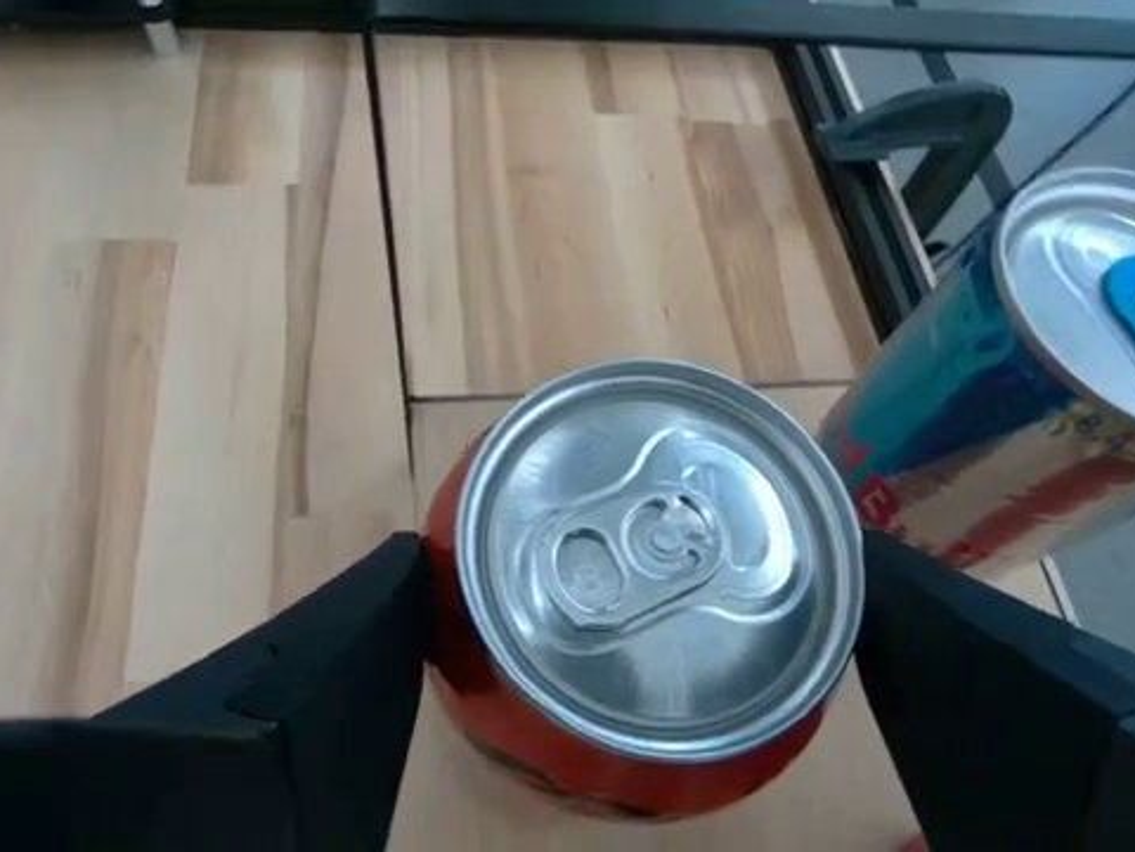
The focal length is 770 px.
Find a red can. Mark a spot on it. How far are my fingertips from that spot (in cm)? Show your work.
Where the fingertips would meet: at (648, 560), depth ≈ 10.9 cm
Red can: at (639, 581), depth ≈ 9.5 cm
Forward = object depth - fingertip depth = 9.5 - 10.9 = -1.4 cm
Right of the fingertips ≈ -0.3 cm
Down from the fingertips ≈ 0.0 cm
Straight-line distance = √(forward² + right² + down²) = √((-1.4)² + (-0.3)² + 0.0²) = 1.4 cm
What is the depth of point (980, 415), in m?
0.121
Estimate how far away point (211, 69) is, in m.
0.357
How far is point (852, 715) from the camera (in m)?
0.212
